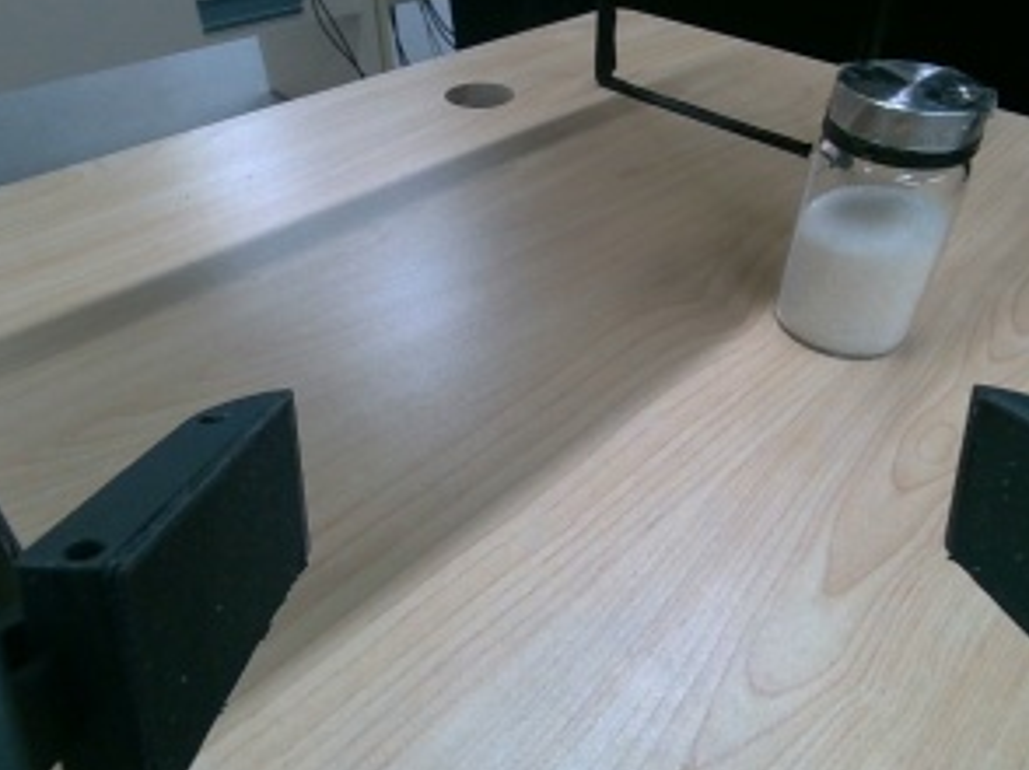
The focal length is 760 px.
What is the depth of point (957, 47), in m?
0.76
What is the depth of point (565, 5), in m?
1.48
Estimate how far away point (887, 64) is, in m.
0.30
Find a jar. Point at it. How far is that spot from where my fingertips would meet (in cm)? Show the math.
Where the fingertips would meet: at (611, 429), depth ≈ 11.4 cm
Jar: at (876, 204), depth ≈ 29.3 cm
Forward = object depth - fingertip depth = 29.3 - 11.4 = 17.9 cm
Right of the fingertips ≈ 11.8 cm
Down from the fingertips ≈ -7.5 cm
Total distance = √(forward² + right² + down²) = √(17.9² + 11.8² + (-7.5)²) = 22.7 cm
